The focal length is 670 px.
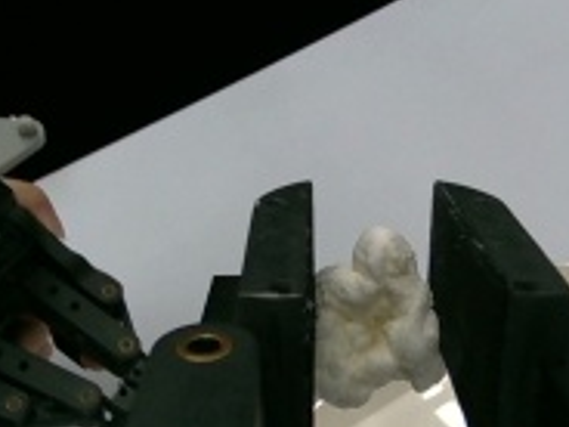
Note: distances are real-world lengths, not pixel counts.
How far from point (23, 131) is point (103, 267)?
9.11 inches

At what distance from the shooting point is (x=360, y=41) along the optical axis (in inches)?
21.03

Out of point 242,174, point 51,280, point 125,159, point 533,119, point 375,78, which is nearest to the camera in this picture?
point 51,280

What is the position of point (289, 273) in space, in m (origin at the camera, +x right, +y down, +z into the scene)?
(0.001, 0.007, 0.078)

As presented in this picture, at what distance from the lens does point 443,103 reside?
429 millimetres

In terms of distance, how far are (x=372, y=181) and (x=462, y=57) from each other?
135mm

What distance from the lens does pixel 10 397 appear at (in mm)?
223

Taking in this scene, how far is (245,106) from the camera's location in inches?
20.42

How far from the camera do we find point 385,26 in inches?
21.27

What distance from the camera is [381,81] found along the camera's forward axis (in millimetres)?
475

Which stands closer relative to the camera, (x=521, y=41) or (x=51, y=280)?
(x=51, y=280)

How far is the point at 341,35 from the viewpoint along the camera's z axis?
0.556 metres

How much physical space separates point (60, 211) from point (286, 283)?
44.8 centimetres

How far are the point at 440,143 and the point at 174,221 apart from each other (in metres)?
0.174

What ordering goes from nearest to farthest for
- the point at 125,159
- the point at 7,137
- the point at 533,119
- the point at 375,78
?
1. the point at 7,137
2. the point at 533,119
3. the point at 375,78
4. the point at 125,159

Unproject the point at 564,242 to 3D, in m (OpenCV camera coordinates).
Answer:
(0.131, 0.014, 0.308)

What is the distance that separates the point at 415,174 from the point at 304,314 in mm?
321

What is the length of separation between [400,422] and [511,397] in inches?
8.14

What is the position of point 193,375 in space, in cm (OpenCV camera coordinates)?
(-0.8, 1.5, 6.4)

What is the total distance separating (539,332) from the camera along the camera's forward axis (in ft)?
0.230

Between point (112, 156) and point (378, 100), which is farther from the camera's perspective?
point (112, 156)

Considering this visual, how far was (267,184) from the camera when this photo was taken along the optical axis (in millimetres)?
429

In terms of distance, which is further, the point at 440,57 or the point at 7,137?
the point at 440,57
